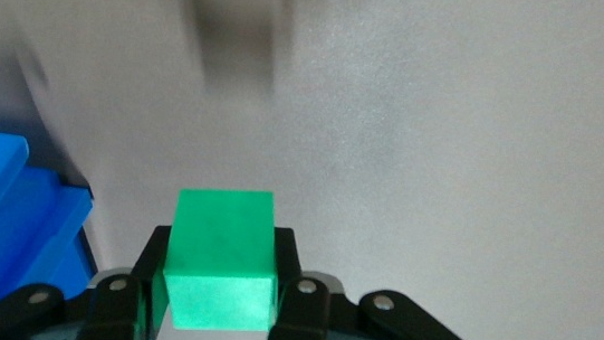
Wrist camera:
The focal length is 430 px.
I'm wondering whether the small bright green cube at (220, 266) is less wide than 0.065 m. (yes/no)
yes
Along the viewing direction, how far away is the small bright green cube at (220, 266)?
13.3 cm
